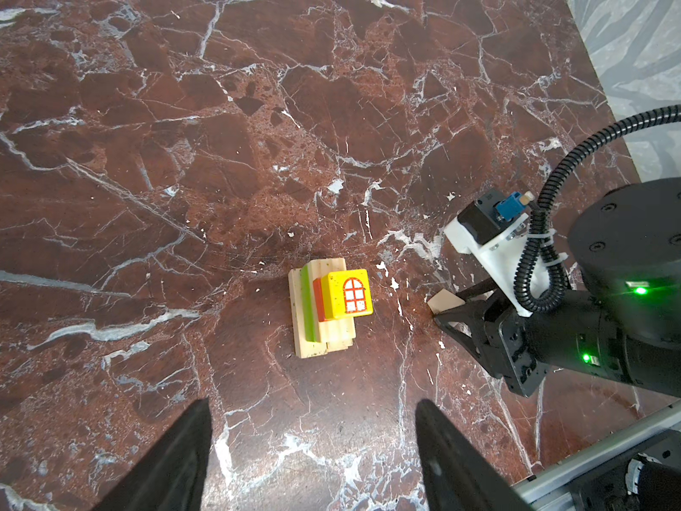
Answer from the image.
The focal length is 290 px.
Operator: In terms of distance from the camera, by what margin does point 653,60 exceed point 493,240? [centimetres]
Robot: By about 32.5 centimetres.
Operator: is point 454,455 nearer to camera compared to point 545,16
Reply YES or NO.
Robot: YES
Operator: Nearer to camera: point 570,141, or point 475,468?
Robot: Point 475,468, by the look of it.
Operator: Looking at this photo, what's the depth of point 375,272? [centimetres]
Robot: The depth is 32.5 centimetres.
